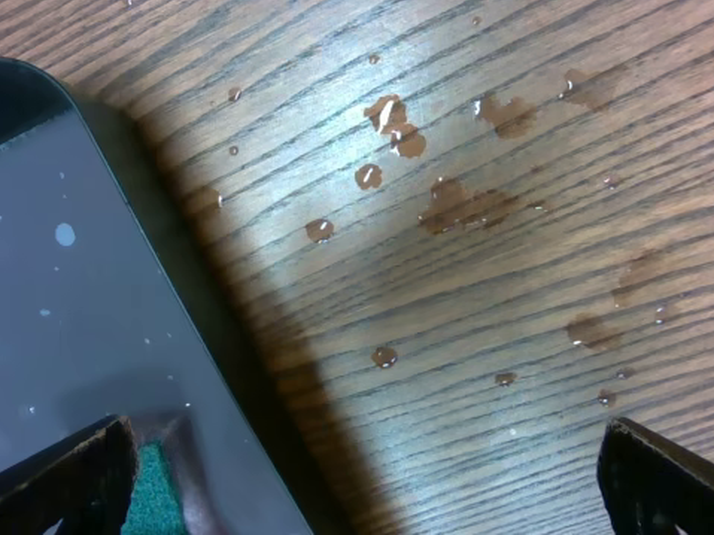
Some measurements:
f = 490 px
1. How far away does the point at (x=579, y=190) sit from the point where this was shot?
16.7 cm
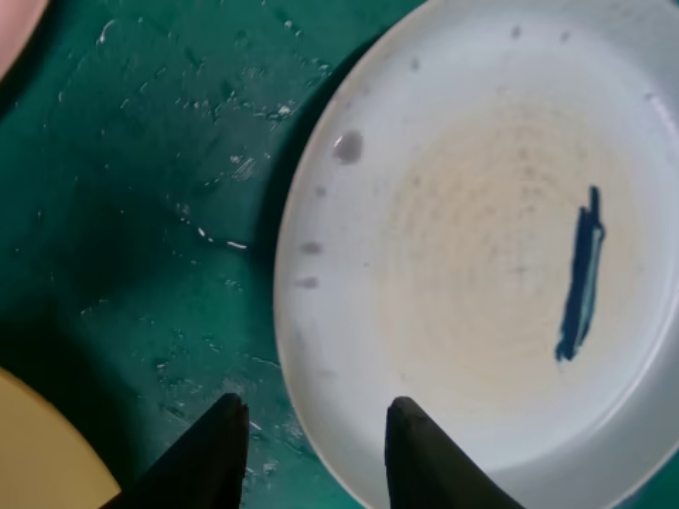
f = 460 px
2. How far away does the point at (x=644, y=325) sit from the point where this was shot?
19.0 cm
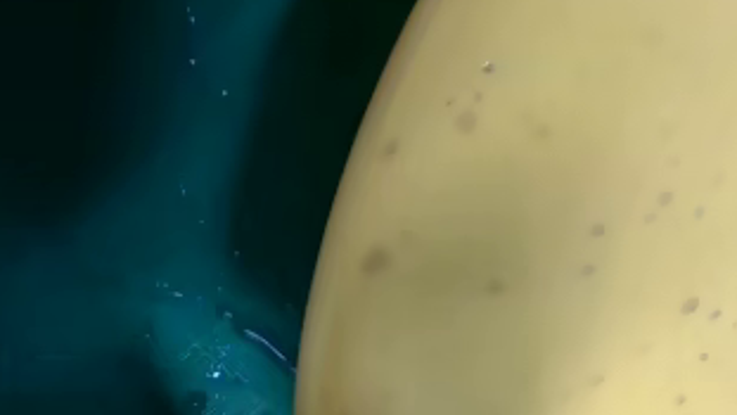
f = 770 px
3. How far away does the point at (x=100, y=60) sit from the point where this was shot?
7.6 cm
